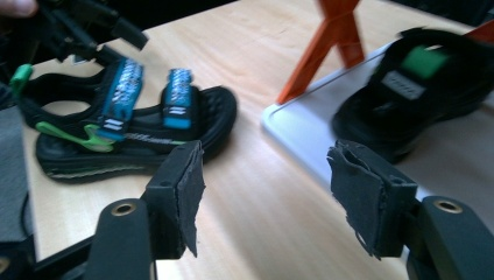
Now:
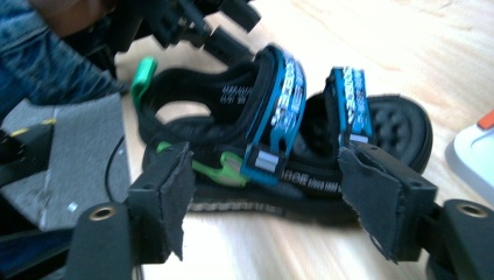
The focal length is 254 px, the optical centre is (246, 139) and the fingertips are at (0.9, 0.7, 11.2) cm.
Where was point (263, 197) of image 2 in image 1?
[126, 157]
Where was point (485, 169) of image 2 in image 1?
[280, 132]
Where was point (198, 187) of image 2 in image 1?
[77, 157]
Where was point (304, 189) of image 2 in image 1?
[153, 147]
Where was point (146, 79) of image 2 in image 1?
[21, 77]
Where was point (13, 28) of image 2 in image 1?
out of view
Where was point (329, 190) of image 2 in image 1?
[164, 142]
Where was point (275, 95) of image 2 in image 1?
[115, 84]
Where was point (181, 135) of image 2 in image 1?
[56, 116]
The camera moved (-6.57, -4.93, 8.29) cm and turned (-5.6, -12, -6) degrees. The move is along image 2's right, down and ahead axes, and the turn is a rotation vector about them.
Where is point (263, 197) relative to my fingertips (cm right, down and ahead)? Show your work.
Match in image 1: (126, 157)
Lens distortion: small
With the camera's turn undone = (126, 157) rotated by (5.6, 12, 6) degrees = (186, 123)
Parallax in x = 186 - 263 = -77 px
Pixels from centre = 186 - 246 = -60 px
Depth = (focal length * move right - pixels from centre * move ahead) / parallax = (254 * (-6.57) - (-60) * 8.29) / (-77) = (-1668.78 - (-497.4)) / (-77) = -1171.38 / (-77) = 15.2 cm
Right of the camera = (x - centre x) * depth / focal length = (263 - 246) * 15.2 / 254 = 1.0 cm
Down from the camera = (y - centre y) * depth / focal length = (197 - 139) * 15.2 / 254 = 3.5 cm
Offset = (right, down, depth) - fingertips = (1.0, 3.5, 15.2) - (0.9, 0.7, 11.2) = (0.1, 2.8, 4.0) cm
If I closed now, would that point be between the fingertips? no
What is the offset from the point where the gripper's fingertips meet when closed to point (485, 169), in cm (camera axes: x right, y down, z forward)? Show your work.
Match in image 1: (280, 132)
Lens distortion: small
With the camera's turn undone = (280, 132) rotated by (5.6, 12, 6) degrees = (339, 113)
Parallax in x = 339 - 485 = -146 px
Pixels from centre = 339 - 246 = 93 px
Depth = (focal length * move right - pixels from centre * move ahead) / parallax = (254 * (-6.57) - 93 * 8.29) / (-146) = (-1668.78 - 770.97) / (-146) = -2439.75 / (-146) = 16.7 cm
Right of the camera = (x - centre x) * depth / focal length = (485 - 246) * 16.7 / 254 = 15.7 cm
Down from the camera = (y - centre y) * depth / focal length = (169 - 139) * 16.7 / 254 = 2.0 cm
Offset = (right, down, depth) - fingertips = (15.7, 2.0, 16.7) - (0.9, 0.7, 11.2) = (14.8, 1.3, 5.5) cm
If I closed now, would that point be between the fingertips? no
